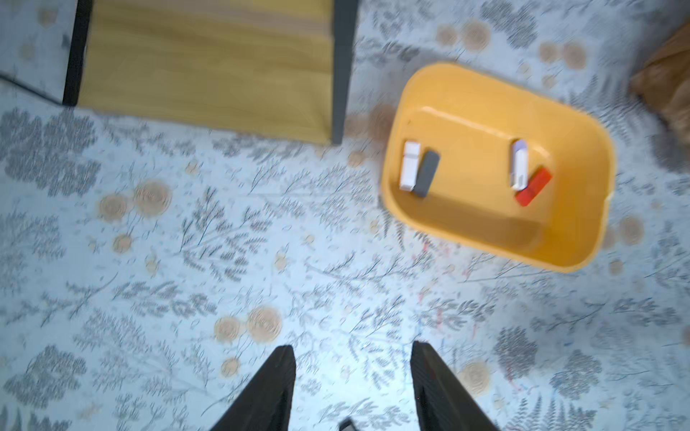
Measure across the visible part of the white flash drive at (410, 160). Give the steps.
True span ≈ 5.6 cm
Endpoints: (406, 190), (413, 141)
Apparent span = √((413 - 406)² + (190 - 141)²) = 49 px
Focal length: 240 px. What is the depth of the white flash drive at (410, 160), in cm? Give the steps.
Depth = focal length · true span / apparent span = 240 · 5.6 / 49 = 27.4 cm
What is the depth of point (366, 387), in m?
0.284
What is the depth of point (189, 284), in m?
0.265
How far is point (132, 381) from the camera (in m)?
0.255
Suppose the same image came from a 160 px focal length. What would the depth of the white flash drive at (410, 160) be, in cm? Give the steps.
Depth = focal length · true span / apparent span = 160 · 5.6 / 49 = 18.3 cm
